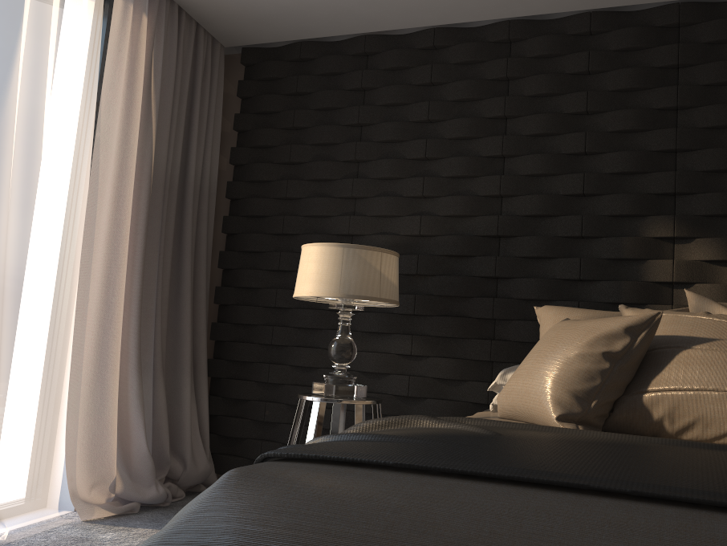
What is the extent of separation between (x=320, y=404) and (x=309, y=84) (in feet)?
5.85

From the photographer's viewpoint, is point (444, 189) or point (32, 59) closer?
point (32, 59)

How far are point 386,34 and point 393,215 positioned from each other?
3.28 feet

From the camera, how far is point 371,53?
12.5 feet

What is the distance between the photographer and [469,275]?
3.40 meters

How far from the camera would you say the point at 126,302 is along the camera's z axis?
11.1ft

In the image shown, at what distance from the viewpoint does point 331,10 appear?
358cm

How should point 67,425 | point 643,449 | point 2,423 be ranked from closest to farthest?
point 643,449, point 2,423, point 67,425

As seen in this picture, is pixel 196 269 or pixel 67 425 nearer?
pixel 67 425

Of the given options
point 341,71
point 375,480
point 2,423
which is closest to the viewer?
point 375,480

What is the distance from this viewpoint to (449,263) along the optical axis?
3460mm

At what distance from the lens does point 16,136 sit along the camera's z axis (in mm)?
2830

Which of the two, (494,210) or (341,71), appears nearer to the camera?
(494,210)

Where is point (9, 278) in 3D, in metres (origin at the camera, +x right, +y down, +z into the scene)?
(-1.35, 0.02, 2.83)

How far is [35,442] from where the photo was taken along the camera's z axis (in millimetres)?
3031

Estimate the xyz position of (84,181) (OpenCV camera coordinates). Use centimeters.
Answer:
(-121, -40, 319)

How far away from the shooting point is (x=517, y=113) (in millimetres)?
3382

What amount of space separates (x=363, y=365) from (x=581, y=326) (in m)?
1.57

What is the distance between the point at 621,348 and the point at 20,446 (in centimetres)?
232

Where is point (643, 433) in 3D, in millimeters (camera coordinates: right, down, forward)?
(823, 473, 2031)

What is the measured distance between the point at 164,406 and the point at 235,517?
7.77ft

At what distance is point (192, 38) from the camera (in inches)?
152

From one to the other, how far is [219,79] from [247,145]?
46 cm
